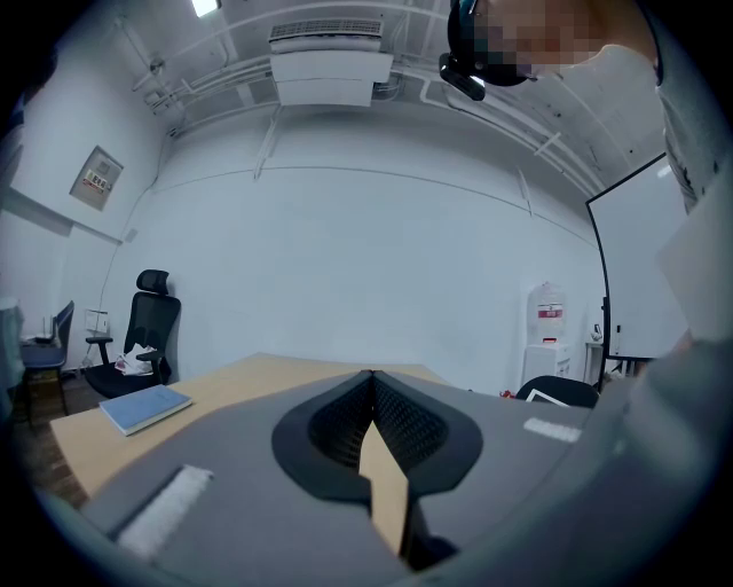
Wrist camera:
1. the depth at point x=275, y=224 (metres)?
1.021
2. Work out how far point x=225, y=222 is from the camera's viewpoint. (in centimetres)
98.5
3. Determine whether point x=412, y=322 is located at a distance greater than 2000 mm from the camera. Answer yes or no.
No.
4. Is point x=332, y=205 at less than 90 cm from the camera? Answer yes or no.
No.
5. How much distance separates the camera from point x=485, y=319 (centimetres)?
106.4
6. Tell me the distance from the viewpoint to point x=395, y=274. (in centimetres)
104.6
